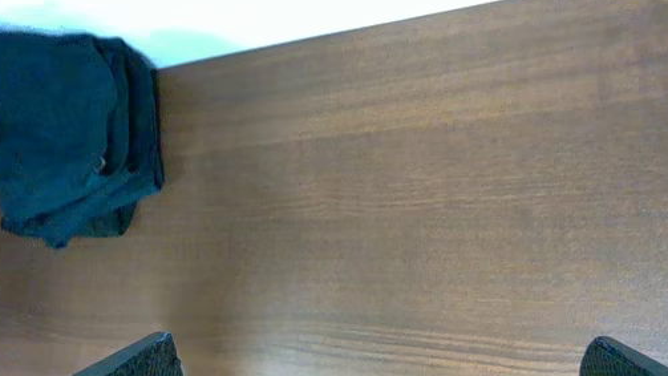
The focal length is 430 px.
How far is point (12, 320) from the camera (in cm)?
69.1
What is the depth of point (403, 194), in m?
0.515
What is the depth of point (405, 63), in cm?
54.8
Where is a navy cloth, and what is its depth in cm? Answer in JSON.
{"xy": [57, 93], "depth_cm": 61.2}
